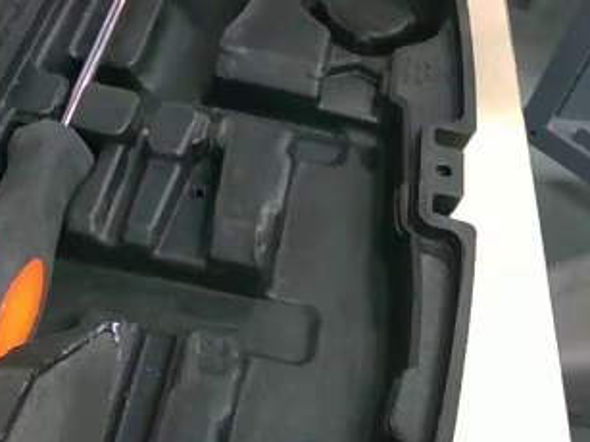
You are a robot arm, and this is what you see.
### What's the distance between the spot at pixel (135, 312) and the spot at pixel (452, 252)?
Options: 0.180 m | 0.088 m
0.088 m

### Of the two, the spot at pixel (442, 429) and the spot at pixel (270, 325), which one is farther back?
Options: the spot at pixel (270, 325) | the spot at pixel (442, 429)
the spot at pixel (270, 325)

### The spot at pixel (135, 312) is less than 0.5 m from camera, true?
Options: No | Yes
Yes

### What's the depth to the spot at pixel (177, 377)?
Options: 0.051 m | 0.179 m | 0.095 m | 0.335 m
0.179 m

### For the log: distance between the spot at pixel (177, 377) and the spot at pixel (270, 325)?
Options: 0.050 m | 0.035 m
0.035 m

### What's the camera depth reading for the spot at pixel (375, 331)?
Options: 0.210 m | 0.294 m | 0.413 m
0.210 m

